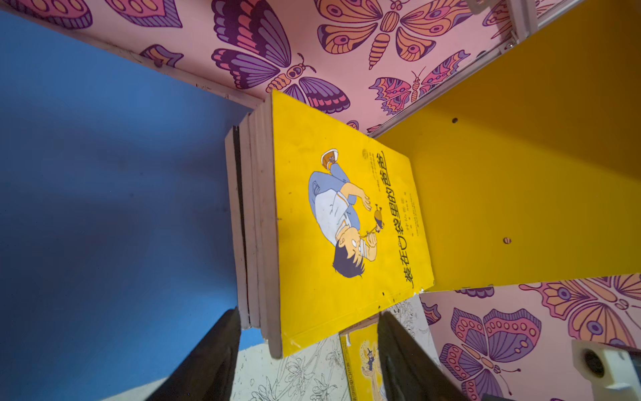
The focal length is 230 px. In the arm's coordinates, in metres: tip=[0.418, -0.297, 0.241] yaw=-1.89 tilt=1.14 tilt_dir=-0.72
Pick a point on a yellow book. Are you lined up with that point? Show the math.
Yellow book: pixel (341, 252)
Spot straight below the gripper: (223, 331)
Offset right in the picture ≈ 0.055 m
Offset up in the picture ≈ 0.045 m
Picture right, in the arm's axes = (cos(yaw), sin(yaw)) = (cos(-1.89), sin(-1.89)) = (-0.314, -0.949)
Picture up, in the arm's axes = (-sin(yaw), cos(yaw)) = (0.949, -0.314)
Move = offset right × picture right + offset up × picture up = 0.055 × (-0.314, -0.949) + 0.045 × (0.949, -0.314) = (0.025, -0.066) m
New position = tip + move = (0.418, -0.297) + (0.025, -0.066) = (0.443, -0.363) m
Length of the move = √(0.025² + (-0.066)²) = 0.071 m
Lined up (within 0.02 m)? 0.071 ≥ 0.02, so no
